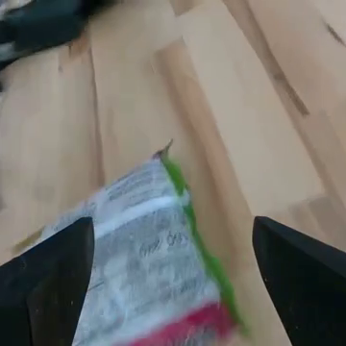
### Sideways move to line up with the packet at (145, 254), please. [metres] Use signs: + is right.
-0.011

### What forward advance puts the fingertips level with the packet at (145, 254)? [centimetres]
4.6

